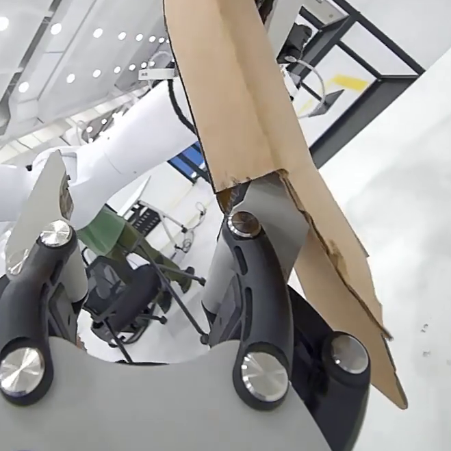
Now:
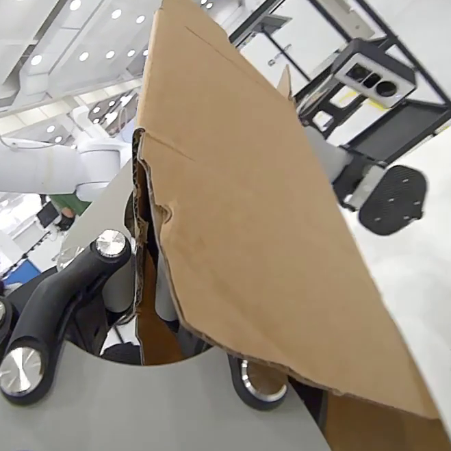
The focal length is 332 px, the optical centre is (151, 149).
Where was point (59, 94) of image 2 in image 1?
[51, 118]
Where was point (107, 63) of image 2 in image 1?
[95, 82]
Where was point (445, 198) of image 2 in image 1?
[409, 164]
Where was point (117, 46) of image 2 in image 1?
[102, 64]
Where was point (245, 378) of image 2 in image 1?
on the gripper
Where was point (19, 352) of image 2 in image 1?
on the gripper
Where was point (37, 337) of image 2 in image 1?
on the gripper
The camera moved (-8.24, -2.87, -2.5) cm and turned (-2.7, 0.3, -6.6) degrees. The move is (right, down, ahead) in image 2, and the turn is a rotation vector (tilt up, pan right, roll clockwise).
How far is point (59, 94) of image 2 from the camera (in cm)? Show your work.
Same point in image 1: (51, 118)
Lens distortion: small
Corrected for the turn = (51, 118) rotated by (2.7, -0.3, 6.6) degrees = (54, 91)
Shift in x = 54 - 59 = -5 px, too small to triangulate
Estimated depth ~ 547.3 cm
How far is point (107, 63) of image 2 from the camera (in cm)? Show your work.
Same point in image 1: (95, 82)
Lens distortion: small
Corrected for the turn = (95, 82) rotated by (2.7, -0.3, 6.6) degrees = (102, 59)
Shift in x = 102 - 107 = -5 px, too small to triangulate
Estimated depth ~ 559.6 cm
